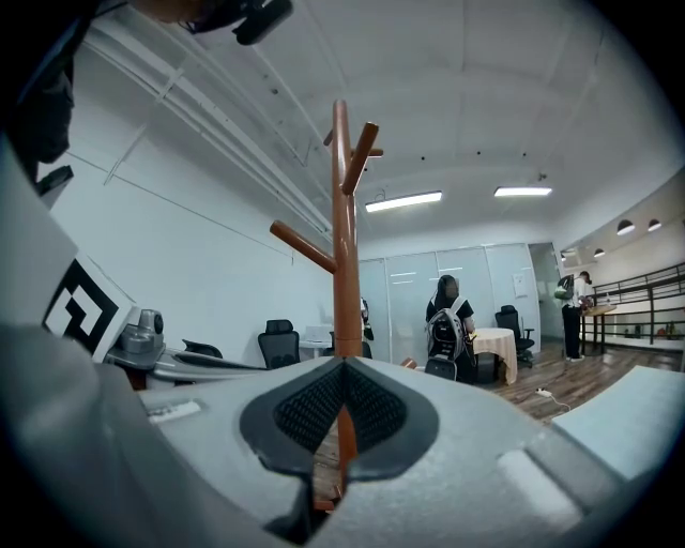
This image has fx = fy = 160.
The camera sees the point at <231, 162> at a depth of 152.7 cm.
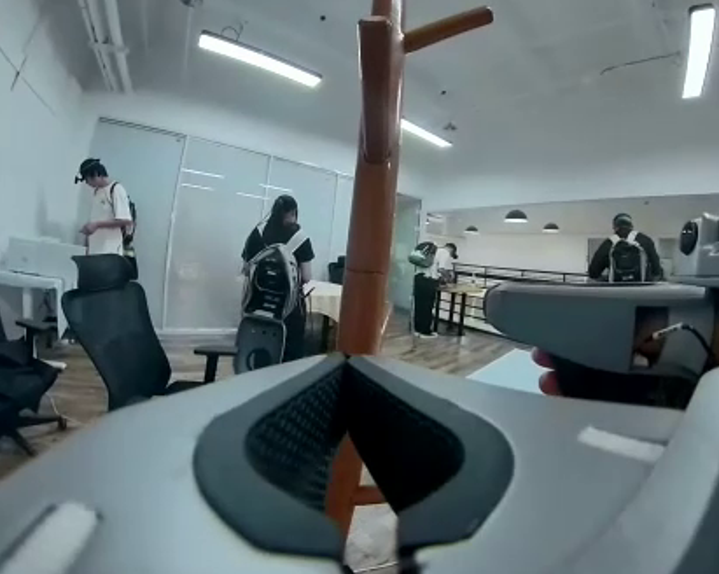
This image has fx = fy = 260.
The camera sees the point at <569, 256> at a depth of 435.0 cm.
